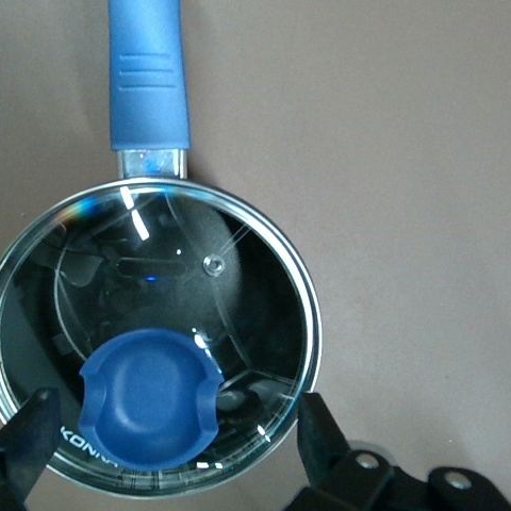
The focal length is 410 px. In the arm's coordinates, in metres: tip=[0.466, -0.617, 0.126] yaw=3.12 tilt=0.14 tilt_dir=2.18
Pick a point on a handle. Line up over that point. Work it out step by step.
Handle: at (149, 106)
Where the gripper would land: (179, 415)
Gap right in the picture ≈ -0.008 m
Gap up in the picture ≈ 0.124 m
Picture right, in the arm's axes = (cos(yaw), sin(yaw)) = (cos(3.12), sin(3.12)) = (-1.000, 0.022)
Picture up, in the arm's axes = (-sin(yaw), cos(yaw)) = (-0.022, -1.000)
Move = gap right × picture right + gap up × picture up = -0.008 × (-1.000, 0.022) + 0.124 × (-0.022, -1.000) = (0.005, -0.124) m
Goal = tip + move = (0.466, -0.617) + (0.005, -0.124) = (0.471, -0.741) m
Distance to move = √(0.005² + (-0.124)²) = 0.124 m
Lined up already (within 0.02 m)? 0.124 ≥ 0.02, so no
